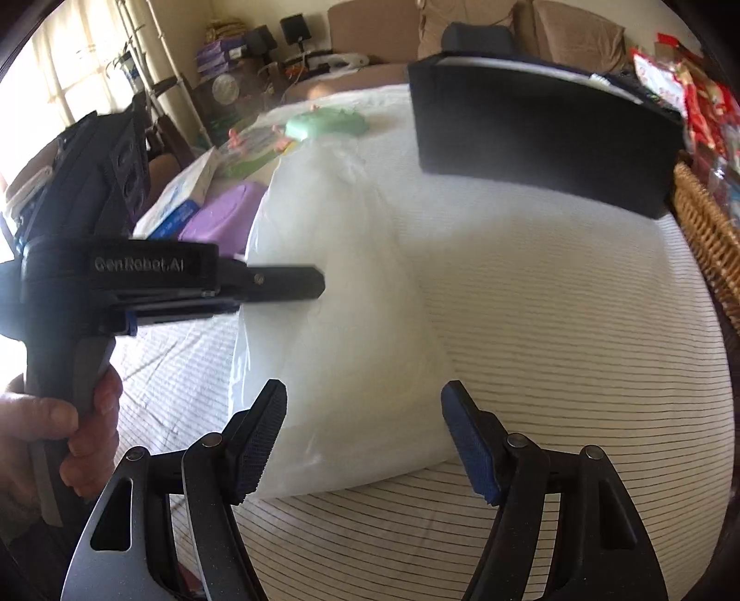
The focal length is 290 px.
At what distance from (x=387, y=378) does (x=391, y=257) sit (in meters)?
0.08

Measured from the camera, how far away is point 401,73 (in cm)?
88.4

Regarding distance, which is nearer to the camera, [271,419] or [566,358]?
[271,419]

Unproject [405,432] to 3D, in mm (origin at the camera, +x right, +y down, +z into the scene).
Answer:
(19, 58, 123)

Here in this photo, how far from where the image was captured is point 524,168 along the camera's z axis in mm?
215

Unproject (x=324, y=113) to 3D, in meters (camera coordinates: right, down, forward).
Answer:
(-0.066, -0.328, 0.399)

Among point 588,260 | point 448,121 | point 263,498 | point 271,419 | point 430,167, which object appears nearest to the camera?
point 271,419

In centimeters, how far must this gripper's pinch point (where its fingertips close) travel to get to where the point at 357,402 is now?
1.0

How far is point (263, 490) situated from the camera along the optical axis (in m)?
0.12

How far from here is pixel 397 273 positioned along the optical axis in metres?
0.17

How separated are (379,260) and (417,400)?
88 millimetres

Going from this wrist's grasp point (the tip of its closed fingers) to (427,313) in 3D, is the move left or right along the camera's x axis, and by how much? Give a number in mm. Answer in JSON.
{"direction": "right", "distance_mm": 37}

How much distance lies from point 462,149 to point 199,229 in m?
0.27

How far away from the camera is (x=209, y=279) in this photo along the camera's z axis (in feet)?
0.31

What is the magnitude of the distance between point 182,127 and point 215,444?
1953 millimetres

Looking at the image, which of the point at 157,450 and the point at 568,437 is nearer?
the point at 568,437

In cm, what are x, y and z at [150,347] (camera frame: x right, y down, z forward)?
(-19.5, 3.7, 20.5)

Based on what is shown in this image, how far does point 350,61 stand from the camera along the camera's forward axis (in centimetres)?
103.9

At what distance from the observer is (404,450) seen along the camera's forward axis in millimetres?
119

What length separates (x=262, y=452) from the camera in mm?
84

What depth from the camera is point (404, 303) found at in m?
0.16

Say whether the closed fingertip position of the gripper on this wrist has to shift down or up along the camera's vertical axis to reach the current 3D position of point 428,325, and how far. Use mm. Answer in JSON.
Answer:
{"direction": "up", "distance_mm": 27}

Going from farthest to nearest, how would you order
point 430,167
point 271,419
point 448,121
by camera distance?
point 430,167 → point 448,121 → point 271,419

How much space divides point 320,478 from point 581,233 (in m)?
0.26

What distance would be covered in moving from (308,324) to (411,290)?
65 millimetres

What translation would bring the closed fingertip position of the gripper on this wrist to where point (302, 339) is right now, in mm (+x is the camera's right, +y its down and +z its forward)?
(-34, -19, 20)
